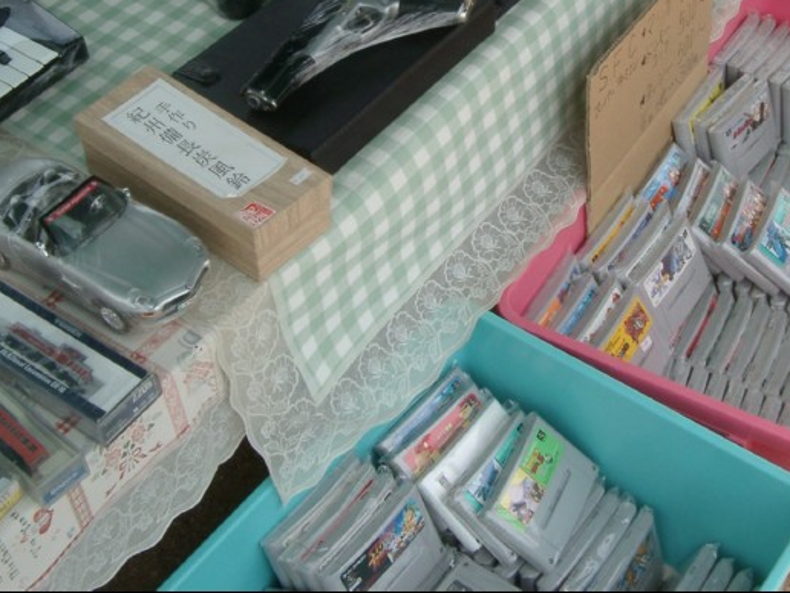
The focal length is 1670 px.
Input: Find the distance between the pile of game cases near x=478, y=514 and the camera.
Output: Approximately 146.1 cm.
